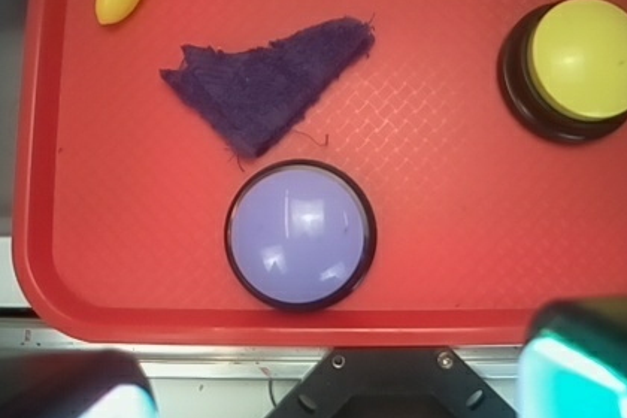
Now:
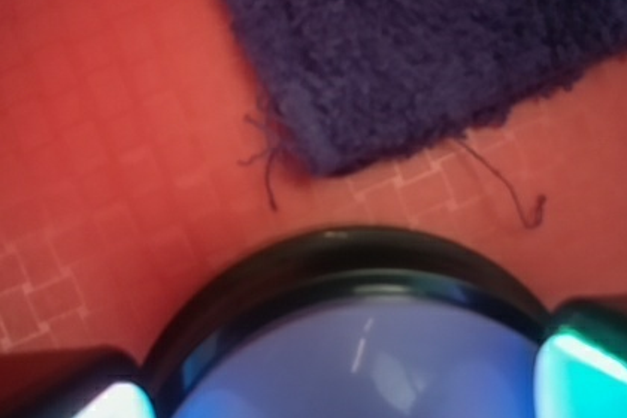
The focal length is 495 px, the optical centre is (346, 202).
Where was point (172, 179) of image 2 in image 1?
[213, 178]
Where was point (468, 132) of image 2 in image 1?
[294, 126]
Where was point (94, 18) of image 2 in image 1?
[171, 141]
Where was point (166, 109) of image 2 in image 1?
[203, 158]
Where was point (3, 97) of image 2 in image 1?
[154, 175]
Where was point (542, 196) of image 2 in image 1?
[327, 134]
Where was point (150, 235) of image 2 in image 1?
[213, 196]
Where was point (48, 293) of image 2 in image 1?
[190, 225]
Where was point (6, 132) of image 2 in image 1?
[160, 184]
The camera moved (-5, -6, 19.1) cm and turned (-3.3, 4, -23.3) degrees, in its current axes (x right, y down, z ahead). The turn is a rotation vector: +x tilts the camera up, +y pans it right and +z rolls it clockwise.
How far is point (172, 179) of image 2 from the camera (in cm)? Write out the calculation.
In image 1: (213, 178)
Lens distortion: small
Without the rotation = (213, 178) rotated by (3.3, -4, 23.3) degrees = (202, 90)
Parallax in y = 90 - 179 = -89 px
Pixels from centre = 90 - 202 = -112 px
Depth = (focal length * move down - pixels from centre * move ahead) / parallax = (495 * (-6) - (-112) * 19.1) / (-89) = (-2970 - (-2139.2)) / (-89) = -830.8 / (-89) = 9.3 cm
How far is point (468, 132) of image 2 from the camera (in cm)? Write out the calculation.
In image 1: (294, 126)
Lens distortion: small
Without the rotation = (294, 126) rotated by (3.3, -4, 23.3) degrees = (300, 75)
Parallax in x = 300 - 468 = -168 px
Pixels from centre = 300 - 346 = -46 px
Depth = (focal length * move right - pixels from centre * move ahead) / parallax = (495 * (-5) - (-46) * 19.1) / (-168) = (-2475 - (-878.6)) / (-168) = -1596.4 / (-168) = 9.5 cm
